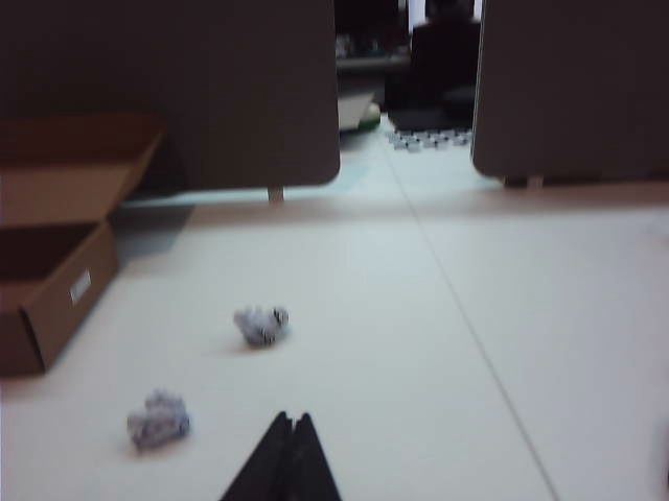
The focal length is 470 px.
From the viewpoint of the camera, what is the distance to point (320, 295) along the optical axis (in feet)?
1.561

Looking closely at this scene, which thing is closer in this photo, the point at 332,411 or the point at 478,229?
the point at 332,411

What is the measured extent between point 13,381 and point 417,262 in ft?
1.276

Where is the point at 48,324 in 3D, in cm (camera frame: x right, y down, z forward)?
(-23.4, 6.0, 38.3)

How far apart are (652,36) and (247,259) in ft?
2.056

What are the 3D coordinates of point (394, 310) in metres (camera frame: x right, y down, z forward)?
(0.051, 0.058, 0.448)

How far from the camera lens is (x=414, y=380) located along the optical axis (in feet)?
1.178

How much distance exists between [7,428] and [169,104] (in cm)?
46.7

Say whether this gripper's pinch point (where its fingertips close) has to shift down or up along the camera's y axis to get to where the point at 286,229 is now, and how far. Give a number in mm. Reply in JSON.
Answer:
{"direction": "up", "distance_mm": 64}

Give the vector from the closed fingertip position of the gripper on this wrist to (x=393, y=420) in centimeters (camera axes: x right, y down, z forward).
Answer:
(4.5, 7.9, 22.8)

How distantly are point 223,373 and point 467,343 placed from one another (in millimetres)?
200

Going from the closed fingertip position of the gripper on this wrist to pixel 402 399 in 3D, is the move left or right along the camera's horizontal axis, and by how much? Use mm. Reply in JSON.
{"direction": "right", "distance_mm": 54}

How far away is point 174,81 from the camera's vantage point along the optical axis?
0.649m

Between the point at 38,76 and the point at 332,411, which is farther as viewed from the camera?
the point at 38,76

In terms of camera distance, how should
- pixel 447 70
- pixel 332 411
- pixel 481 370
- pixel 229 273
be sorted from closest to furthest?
1. pixel 332 411
2. pixel 481 370
3. pixel 229 273
4. pixel 447 70

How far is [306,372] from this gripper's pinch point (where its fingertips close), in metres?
0.283

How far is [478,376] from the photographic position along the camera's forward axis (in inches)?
14.24

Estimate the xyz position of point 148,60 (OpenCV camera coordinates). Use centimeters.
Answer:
(-25.4, -25.1, 63.4)

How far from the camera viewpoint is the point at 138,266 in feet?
1.796

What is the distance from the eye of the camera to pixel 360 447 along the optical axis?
0.304 meters

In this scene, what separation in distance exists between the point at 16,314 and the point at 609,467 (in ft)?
1.349

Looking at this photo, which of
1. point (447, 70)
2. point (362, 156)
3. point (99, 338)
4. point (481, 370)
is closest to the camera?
point (481, 370)

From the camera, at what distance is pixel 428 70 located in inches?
114.11

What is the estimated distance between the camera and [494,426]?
0.316 m

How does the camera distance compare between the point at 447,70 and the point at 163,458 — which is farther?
the point at 447,70

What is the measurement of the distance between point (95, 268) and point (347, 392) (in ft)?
0.959

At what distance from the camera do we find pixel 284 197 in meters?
0.750
